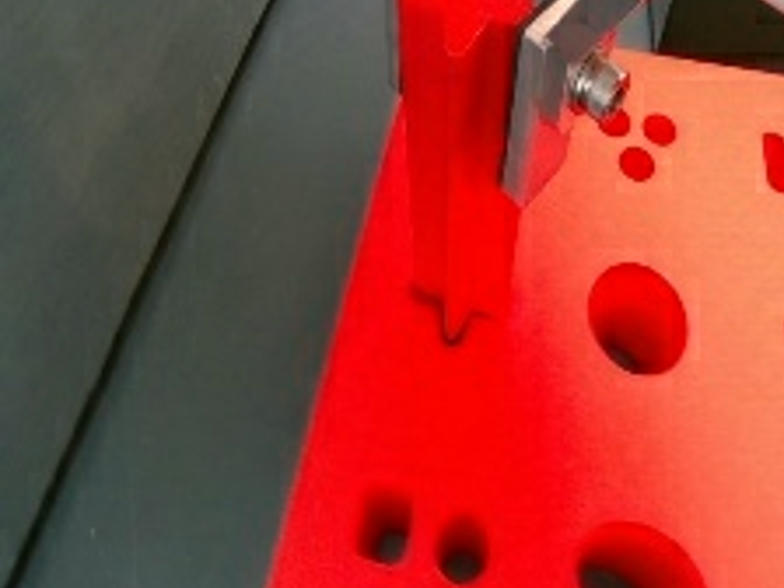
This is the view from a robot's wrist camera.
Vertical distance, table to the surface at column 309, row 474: 5 cm
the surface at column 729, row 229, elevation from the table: 5 cm
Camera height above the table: 23 cm
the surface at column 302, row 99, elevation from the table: 0 cm
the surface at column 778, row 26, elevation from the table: 3 cm
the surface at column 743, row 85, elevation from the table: 5 cm
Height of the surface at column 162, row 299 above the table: 0 cm
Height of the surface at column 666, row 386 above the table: 5 cm
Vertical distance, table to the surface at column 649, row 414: 5 cm
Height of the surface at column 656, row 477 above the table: 5 cm
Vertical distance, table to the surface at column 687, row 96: 5 cm
